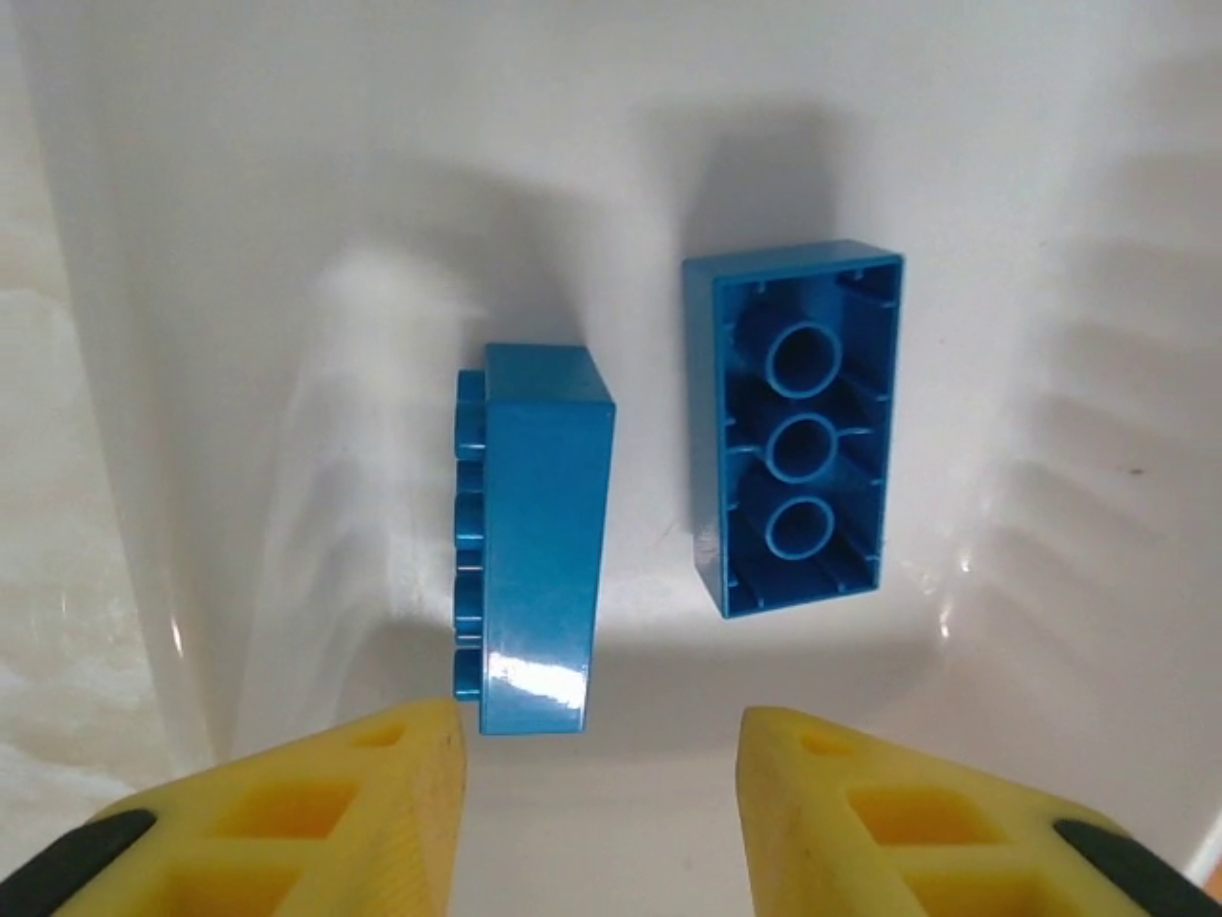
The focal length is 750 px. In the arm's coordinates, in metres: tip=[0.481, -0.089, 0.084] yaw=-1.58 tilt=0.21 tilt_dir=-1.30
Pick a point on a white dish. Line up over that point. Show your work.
White dish: pixel (174, 287)
Spot straight below the gripper: (568, 614)
Gap right in the picture ≈ -0.060 m
Gap up in the picture ≈ 0.046 m
Picture right, in the arm's axes = (cos(yaw), sin(yaw)) = (cos(-1.58), sin(-1.58)) = (-0.009, -1.000)
Picture up, in the arm's axes = (-sin(yaw), cos(yaw)) = (1.000, -0.009)
Move = gap right × picture right + gap up × picture up = -0.060 × (-0.009, -1.000) + 0.046 × (1.000, -0.009) = (0.047, 0.060) m
Target = tip + move = (0.481, -0.089) + (0.047, 0.060) = (0.528, -0.029) m
Distance to move = √(0.047² + 0.060²) = 0.076 m
Lined up already (within 0.02 m)? 0.076 ≥ 0.02, so no
